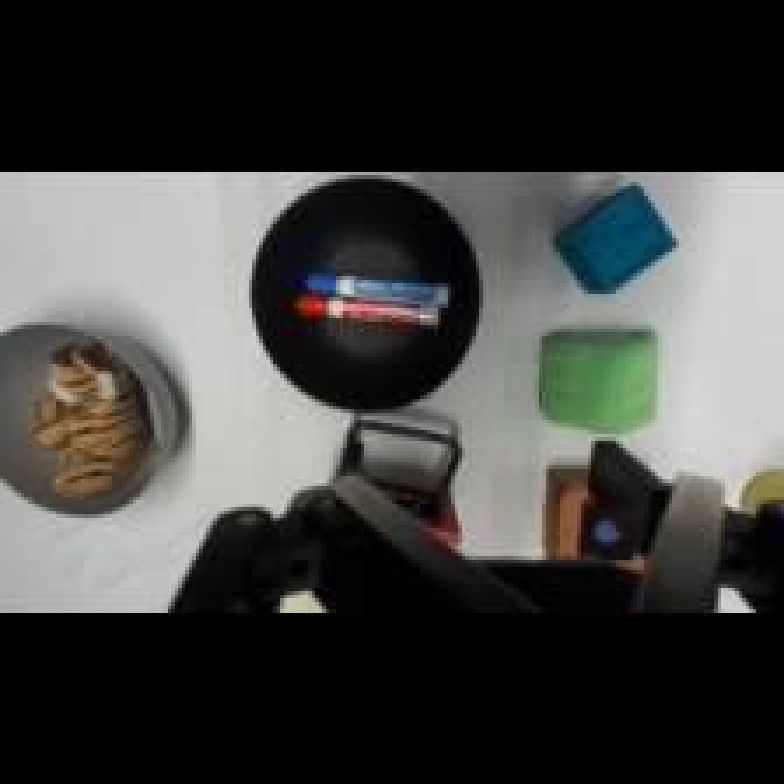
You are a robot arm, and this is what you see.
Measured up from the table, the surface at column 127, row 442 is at 26 millimetres.
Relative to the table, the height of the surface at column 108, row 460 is 29 millimetres.
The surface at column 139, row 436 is 17 millimetres above the table.
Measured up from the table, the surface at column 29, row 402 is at 26 millimetres.
